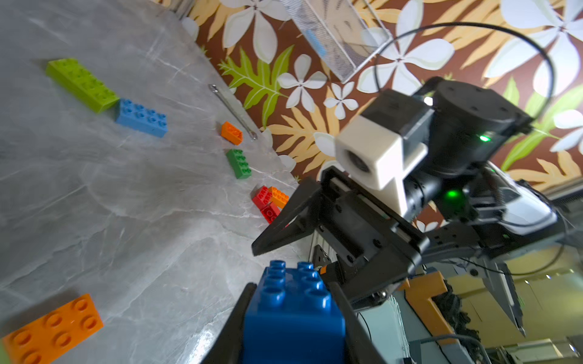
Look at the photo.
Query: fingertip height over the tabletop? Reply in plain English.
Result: I'd estimate 21.5 centimeters.
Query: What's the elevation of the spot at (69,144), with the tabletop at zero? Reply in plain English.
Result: It's 0.0 centimeters up.
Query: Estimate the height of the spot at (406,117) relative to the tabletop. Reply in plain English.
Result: Its height is 29.6 centimeters.
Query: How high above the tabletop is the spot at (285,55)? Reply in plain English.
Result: Its height is 18.1 centimeters.
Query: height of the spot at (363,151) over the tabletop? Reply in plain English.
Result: It's 27.0 centimeters up.
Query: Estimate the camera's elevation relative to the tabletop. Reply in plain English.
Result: It's 28.0 centimeters up.
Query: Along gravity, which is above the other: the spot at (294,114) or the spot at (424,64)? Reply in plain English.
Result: It's the spot at (424,64).
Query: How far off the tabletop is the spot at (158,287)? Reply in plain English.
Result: It's 0.0 centimeters up.
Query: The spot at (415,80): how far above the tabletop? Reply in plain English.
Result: Its height is 42.6 centimeters.
